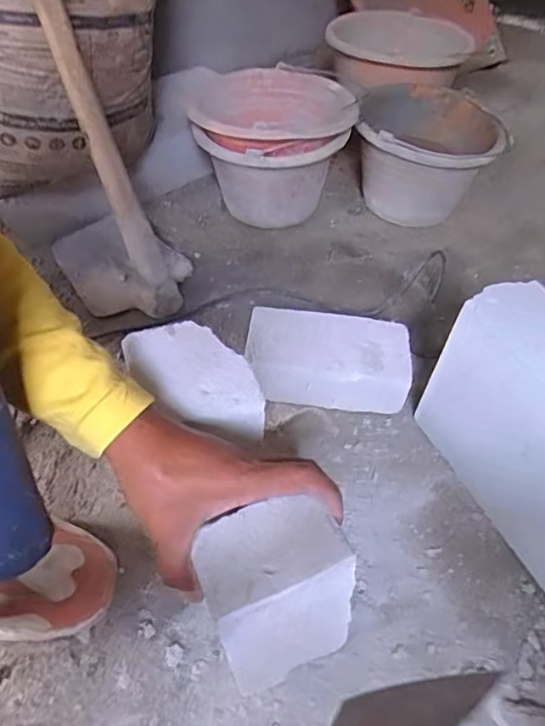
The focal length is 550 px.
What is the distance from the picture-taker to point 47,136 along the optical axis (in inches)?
27.84

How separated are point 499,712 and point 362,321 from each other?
0.426 metres

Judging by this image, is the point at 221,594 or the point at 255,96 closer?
the point at 221,594

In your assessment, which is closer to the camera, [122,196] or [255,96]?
[122,196]

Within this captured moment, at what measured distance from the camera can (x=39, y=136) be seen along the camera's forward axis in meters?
0.704

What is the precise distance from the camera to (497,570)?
0.569 meters

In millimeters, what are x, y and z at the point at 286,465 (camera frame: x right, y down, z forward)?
(10, 71, 387)

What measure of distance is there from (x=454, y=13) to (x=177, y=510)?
1.786 metres

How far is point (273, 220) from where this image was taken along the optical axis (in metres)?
0.906

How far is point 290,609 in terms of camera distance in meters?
0.378

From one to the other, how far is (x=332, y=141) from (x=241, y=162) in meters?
0.136

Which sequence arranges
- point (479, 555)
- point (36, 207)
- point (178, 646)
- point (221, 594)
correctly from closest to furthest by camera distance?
1. point (221, 594)
2. point (178, 646)
3. point (479, 555)
4. point (36, 207)

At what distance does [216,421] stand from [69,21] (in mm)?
485

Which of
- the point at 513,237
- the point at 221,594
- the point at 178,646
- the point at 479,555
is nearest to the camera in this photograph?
the point at 221,594

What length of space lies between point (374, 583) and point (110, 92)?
2.175ft

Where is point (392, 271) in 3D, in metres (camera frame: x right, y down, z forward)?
(0.189, -0.143, 0.850)

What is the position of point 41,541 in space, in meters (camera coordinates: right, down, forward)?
(-0.165, 0.128, 0.409)

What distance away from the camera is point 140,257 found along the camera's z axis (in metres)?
0.723

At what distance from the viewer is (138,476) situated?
37.2cm

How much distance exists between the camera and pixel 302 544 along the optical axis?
14.70 inches

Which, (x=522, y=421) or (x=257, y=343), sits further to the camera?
(x=257, y=343)

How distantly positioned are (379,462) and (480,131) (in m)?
0.588

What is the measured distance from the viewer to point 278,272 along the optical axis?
852 millimetres
